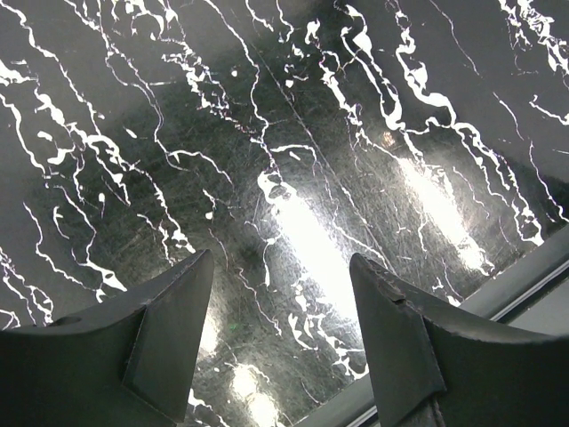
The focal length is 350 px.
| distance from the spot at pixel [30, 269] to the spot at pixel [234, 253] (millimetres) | 167 |
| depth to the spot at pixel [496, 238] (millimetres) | 329 |
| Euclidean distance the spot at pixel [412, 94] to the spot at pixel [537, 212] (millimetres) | 168 |
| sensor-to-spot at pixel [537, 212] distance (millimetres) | 334 |
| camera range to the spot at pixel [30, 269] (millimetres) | 282 |
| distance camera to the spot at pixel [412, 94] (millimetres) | 321 |
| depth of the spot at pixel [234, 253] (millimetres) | 301 |
